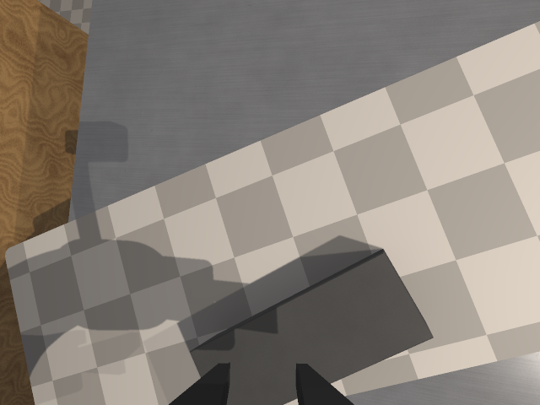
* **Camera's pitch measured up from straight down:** 17 degrees
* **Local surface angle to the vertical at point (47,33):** 0 degrees
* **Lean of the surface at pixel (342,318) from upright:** 90 degrees
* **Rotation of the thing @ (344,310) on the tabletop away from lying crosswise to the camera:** 28 degrees
